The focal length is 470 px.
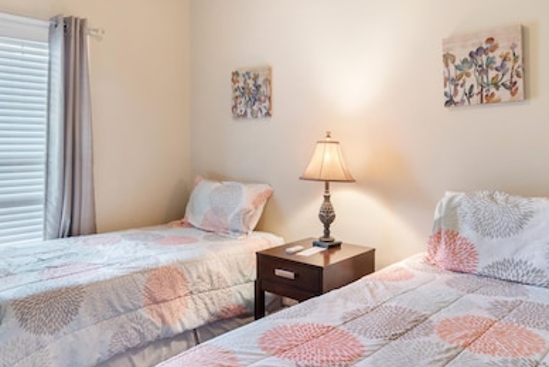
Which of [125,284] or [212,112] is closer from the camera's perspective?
[125,284]

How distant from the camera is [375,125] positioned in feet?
8.86

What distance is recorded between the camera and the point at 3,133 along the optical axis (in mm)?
2598

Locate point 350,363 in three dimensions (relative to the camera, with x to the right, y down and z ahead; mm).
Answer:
(189, 462, 1291)

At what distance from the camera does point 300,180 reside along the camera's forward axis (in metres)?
3.05

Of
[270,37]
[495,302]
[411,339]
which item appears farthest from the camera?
[270,37]

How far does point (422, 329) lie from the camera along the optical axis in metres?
1.52

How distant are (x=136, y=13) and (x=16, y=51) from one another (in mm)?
945

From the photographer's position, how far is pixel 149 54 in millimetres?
3341

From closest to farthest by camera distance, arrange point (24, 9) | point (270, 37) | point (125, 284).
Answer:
point (125, 284)
point (24, 9)
point (270, 37)

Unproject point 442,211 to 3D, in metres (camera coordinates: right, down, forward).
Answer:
(0.74, 0.12, 2.23)

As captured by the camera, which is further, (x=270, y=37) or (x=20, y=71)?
(x=270, y=37)

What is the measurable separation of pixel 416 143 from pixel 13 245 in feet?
7.63

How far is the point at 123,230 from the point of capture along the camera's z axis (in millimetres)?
3179

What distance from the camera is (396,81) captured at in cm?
261

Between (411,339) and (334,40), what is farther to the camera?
(334,40)

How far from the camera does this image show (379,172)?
2.70 meters

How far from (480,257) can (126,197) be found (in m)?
2.25

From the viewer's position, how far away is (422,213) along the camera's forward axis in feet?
8.44

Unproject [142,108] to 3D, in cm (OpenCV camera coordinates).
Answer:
(-97, -55, 332)

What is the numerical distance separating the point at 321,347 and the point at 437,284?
0.79 m

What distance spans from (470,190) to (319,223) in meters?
0.91

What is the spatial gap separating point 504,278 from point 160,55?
2.62 metres
